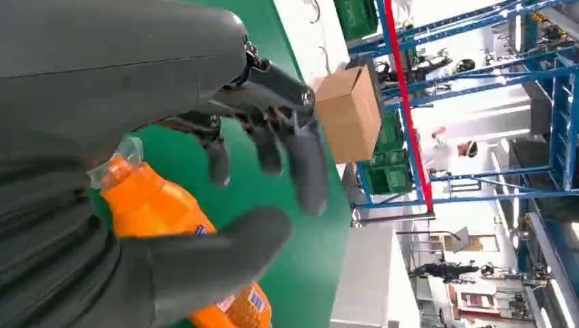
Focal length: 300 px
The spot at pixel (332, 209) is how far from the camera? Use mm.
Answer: Around 868 millimeters
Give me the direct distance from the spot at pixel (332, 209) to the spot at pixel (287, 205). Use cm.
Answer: Around 26.7 centimeters
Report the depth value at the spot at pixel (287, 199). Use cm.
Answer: Around 64.0 centimeters
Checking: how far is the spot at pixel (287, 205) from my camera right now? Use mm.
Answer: Around 638 millimeters
